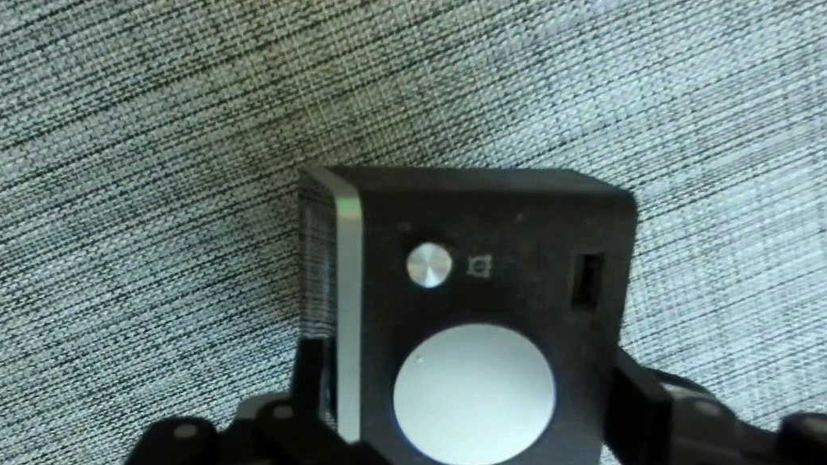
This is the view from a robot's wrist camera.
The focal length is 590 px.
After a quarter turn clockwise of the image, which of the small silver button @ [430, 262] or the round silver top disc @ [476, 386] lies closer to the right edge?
the small silver button
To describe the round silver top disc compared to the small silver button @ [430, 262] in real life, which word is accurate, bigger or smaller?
bigger
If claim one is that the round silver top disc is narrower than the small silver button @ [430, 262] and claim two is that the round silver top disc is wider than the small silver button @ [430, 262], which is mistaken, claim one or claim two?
claim one
